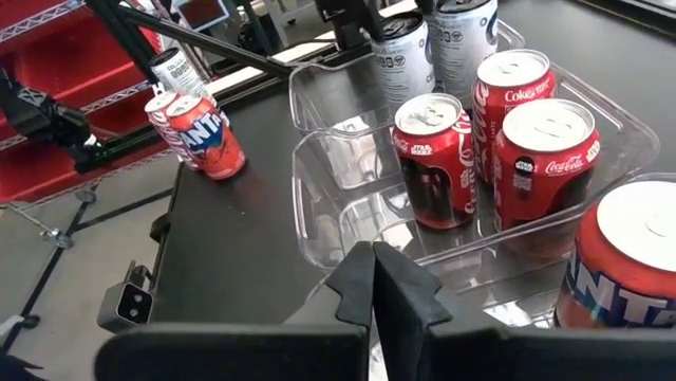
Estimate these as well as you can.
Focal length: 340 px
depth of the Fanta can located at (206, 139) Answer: ~48 cm
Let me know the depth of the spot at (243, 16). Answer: ~279 cm
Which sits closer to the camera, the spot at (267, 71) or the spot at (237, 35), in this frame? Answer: the spot at (267, 71)
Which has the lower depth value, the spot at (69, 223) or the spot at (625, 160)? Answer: the spot at (625, 160)
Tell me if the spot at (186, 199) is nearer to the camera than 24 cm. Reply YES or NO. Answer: NO
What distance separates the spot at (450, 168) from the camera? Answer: ~28 cm
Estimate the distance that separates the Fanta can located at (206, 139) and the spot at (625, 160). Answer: ~46 cm
